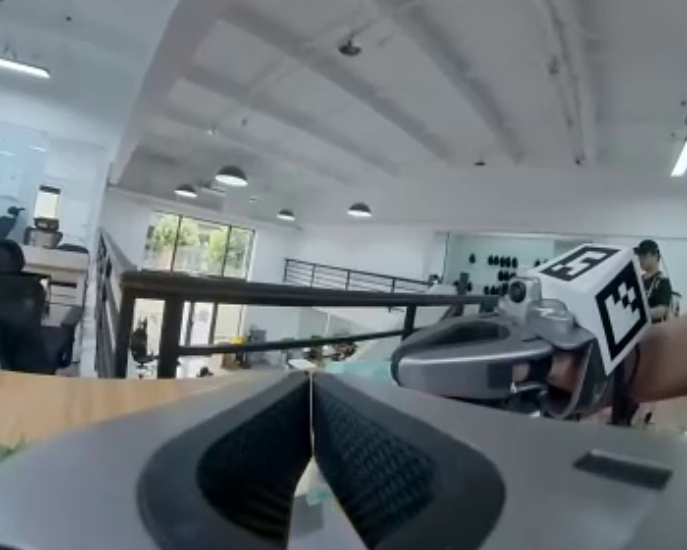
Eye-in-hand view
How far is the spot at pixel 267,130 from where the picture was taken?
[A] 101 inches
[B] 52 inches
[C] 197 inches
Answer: [C]
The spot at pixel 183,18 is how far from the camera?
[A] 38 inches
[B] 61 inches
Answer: [A]
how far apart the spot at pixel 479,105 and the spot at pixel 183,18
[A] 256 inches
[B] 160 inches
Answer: [B]
